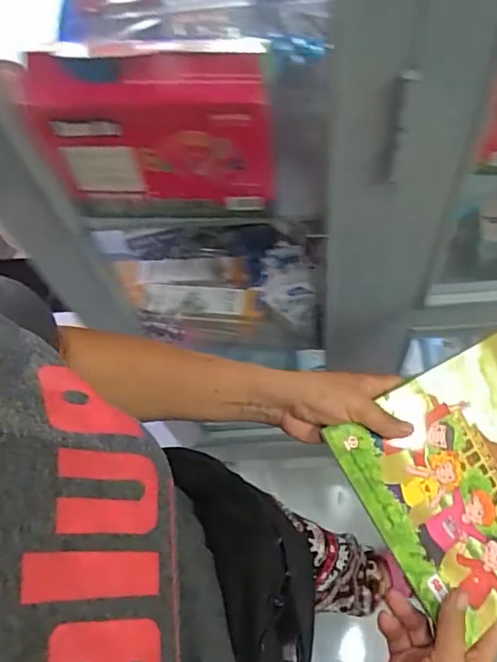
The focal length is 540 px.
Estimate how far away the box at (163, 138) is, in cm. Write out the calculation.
Edges: (27, 118), (270, 125)
True span ≈ 21.3 cm
Span in pixels = sqrt((270 - 27)^2 + (125 - 118)^2) = 243 px
Distance = focal length * true span / span in pixels = 540 * 21.3 / 243 = 47.3 cm
